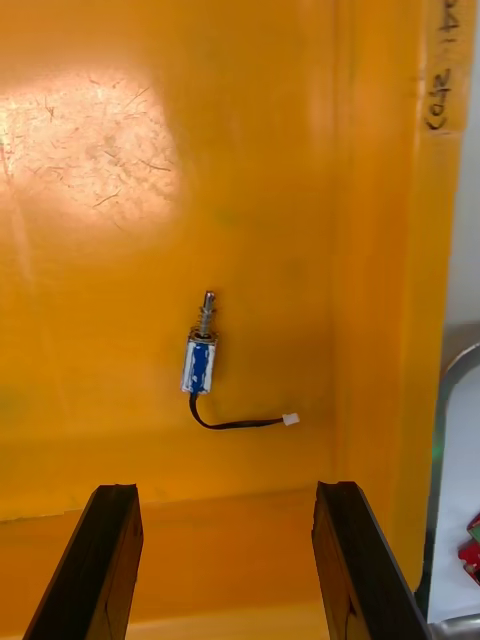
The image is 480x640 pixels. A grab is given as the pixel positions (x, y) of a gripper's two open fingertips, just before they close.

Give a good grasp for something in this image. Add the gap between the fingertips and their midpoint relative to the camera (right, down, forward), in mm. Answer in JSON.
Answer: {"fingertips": [[161, 358], [233, 365]], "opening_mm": 38, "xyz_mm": [-17, 27, 207]}

